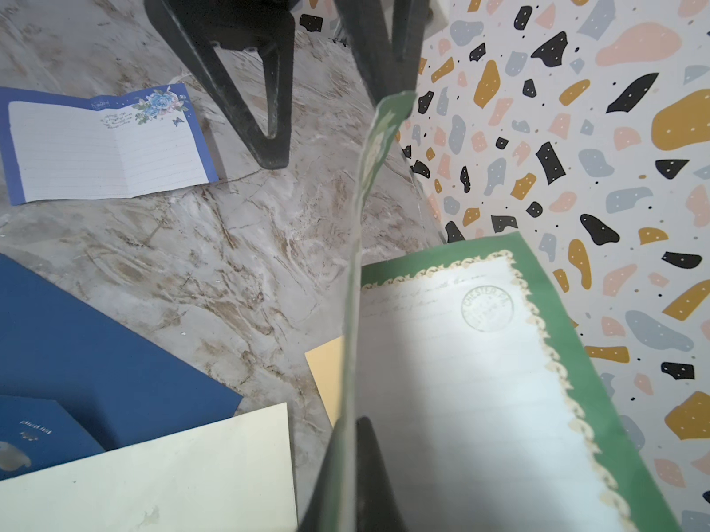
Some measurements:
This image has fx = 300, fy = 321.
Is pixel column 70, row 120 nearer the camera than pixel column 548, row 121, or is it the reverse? Pixel column 70, row 120
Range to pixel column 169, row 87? Approximately 34.9cm
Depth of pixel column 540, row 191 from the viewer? Approximately 45.0cm
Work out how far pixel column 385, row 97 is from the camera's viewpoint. Approximately 9.2cm
